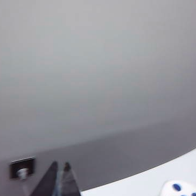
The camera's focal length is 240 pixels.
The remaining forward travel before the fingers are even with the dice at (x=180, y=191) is 219 millimetres.
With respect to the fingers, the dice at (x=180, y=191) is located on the right.
